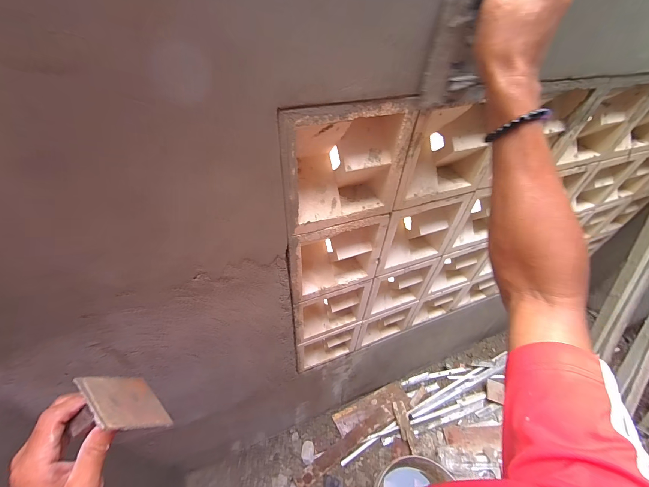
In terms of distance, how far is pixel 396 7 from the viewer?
28.9cm

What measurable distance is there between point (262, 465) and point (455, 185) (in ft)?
4.193

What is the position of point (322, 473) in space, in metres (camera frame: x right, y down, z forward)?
(-0.008, 0.913, 1.091)

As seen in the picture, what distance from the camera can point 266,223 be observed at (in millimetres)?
418

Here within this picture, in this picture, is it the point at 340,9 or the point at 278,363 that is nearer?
the point at 340,9

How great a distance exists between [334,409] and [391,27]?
54.56 inches

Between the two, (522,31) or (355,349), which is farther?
(355,349)

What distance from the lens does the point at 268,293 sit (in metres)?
0.530

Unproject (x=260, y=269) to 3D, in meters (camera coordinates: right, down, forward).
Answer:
(-0.112, 0.045, 0.478)

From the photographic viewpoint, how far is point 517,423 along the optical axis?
0.751 ft

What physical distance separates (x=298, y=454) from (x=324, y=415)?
0.181m

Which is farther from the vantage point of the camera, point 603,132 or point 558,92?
point 603,132

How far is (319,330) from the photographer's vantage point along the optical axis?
730 mm

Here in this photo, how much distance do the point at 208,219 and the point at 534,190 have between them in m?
0.379

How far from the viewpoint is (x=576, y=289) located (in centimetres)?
27.4

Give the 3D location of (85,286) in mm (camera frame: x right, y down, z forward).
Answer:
(-331, 59, 381)

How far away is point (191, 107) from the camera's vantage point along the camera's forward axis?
0.291 m

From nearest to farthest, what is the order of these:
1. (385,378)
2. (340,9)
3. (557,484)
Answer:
(557,484)
(340,9)
(385,378)

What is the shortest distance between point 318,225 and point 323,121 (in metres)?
0.171

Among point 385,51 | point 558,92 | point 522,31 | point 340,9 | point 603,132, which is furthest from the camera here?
point 603,132

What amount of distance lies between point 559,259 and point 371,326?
69.0 centimetres

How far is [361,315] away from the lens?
758 millimetres

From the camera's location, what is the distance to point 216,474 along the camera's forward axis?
1082 millimetres
